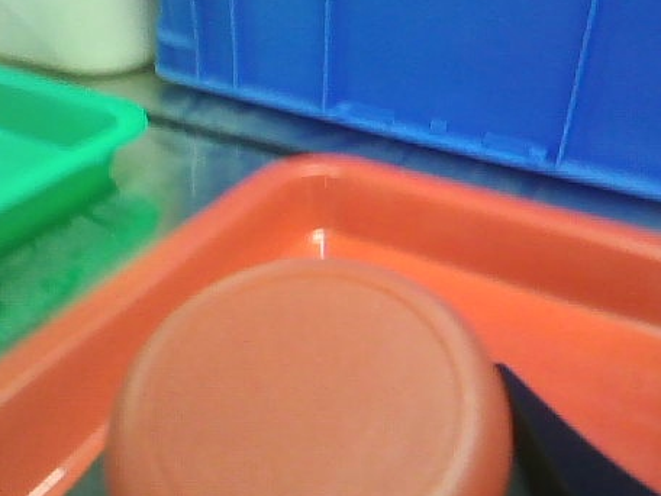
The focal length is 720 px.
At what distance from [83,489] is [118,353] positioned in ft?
0.519

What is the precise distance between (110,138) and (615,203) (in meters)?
0.251

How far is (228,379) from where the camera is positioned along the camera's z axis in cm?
8.1

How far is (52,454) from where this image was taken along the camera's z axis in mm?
218

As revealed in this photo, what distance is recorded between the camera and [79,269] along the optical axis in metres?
0.309

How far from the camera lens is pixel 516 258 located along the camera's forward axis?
11.52 inches

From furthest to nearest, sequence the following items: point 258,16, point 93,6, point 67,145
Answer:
point 93,6 → point 258,16 → point 67,145

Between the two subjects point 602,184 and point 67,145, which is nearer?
point 602,184

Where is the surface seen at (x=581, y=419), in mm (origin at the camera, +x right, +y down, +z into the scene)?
(83, 57, 241)

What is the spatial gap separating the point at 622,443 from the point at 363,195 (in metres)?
0.144

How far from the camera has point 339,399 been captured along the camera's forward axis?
0.257 ft

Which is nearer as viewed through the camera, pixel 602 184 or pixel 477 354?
pixel 477 354

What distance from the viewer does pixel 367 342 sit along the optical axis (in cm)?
8.4

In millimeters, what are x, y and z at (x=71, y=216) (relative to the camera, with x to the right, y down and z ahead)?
(-123, -15, 342)

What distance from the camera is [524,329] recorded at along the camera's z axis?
27.7 cm

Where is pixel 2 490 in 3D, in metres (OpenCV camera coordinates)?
(-0.091, 0.068, 0.204)

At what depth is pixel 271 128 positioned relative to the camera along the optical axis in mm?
429

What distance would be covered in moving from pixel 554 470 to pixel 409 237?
0.232 metres

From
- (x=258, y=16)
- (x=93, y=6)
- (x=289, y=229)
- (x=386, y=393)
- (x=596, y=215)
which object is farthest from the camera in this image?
(x=93, y=6)

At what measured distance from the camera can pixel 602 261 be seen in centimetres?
27.8

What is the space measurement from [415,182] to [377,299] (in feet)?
0.751

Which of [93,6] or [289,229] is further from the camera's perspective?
[93,6]

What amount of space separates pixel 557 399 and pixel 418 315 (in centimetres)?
17.9
